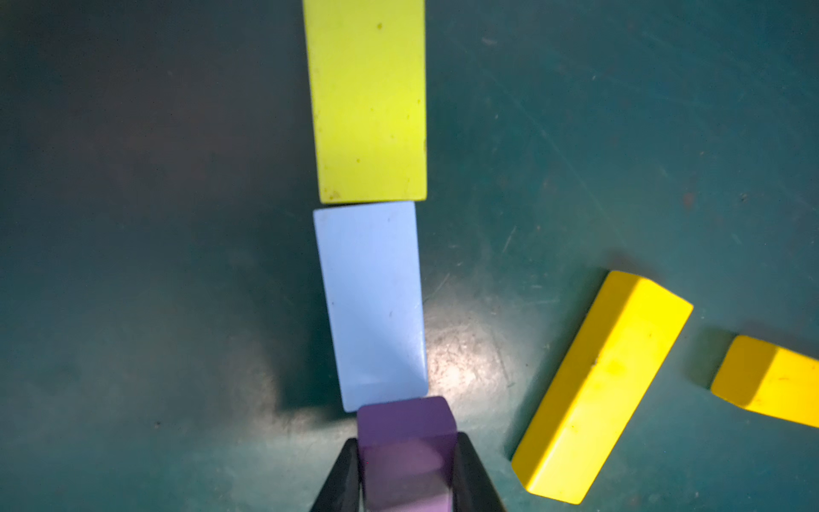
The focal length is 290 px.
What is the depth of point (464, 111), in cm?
9.1
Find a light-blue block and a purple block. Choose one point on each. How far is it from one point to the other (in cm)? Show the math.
Light-blue block: at (365, 235), depth ~ 8.1 cm
Purple block: at (408, 431), depth ~ 8.7 cm
Gap in the image plane ~ 5.6 cm
Depth gap = 8.7 - 8.1 = 0.6 cm
Distance = sqrt(gap in the image plane**2 + depth gap**2) = sqrt(5.6**2 + 0.6**2) = 5.6 cm
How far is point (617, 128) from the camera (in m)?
0.10
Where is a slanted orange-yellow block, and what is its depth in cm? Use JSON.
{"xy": [638, 315], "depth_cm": 10.6}
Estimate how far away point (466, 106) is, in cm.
9.1
